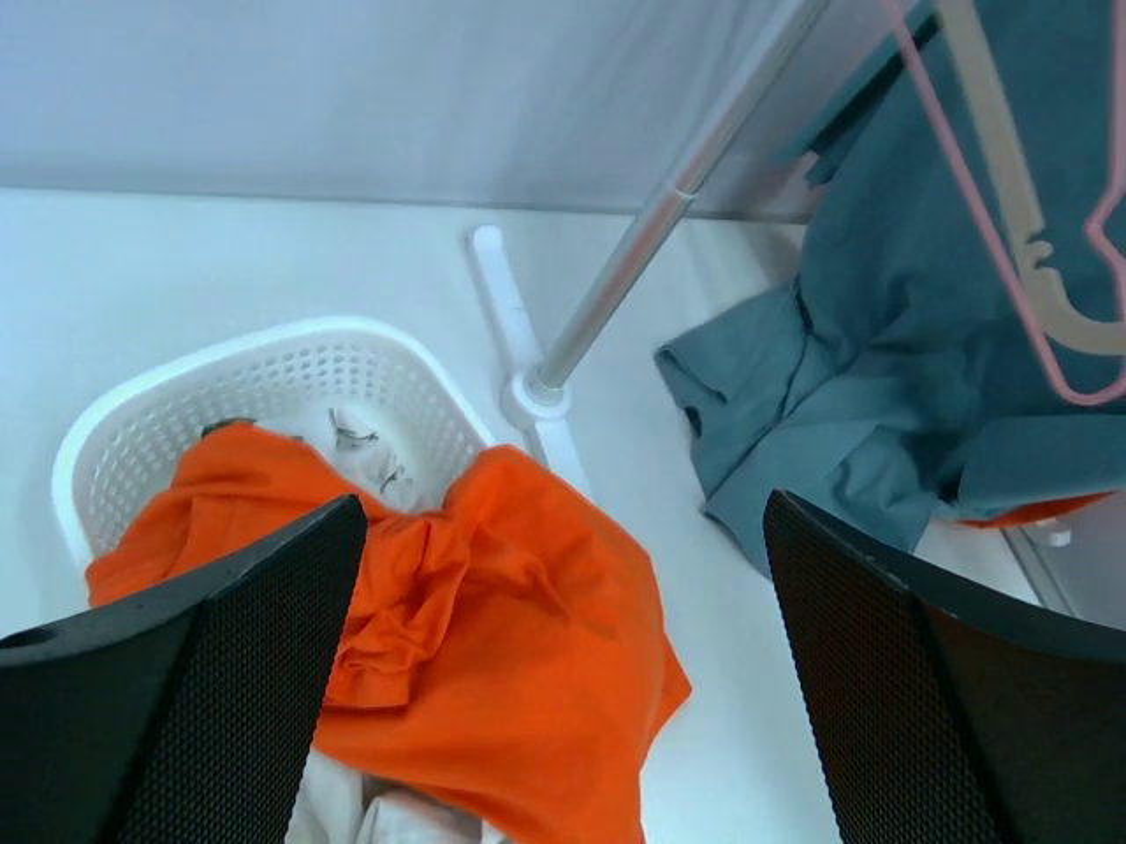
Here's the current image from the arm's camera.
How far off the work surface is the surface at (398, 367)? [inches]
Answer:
2.3
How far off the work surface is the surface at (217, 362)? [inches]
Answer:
3.2
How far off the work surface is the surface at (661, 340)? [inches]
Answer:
0.0
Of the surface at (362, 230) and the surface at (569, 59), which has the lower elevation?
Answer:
surface at (362, 230)
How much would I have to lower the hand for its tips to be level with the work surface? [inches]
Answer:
13.9
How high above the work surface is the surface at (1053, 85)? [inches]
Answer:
11.9
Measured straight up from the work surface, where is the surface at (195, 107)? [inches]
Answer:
3.1
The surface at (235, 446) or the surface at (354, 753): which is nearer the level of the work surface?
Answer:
surface at (354, 753)
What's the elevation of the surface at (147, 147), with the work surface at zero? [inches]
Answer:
1.5
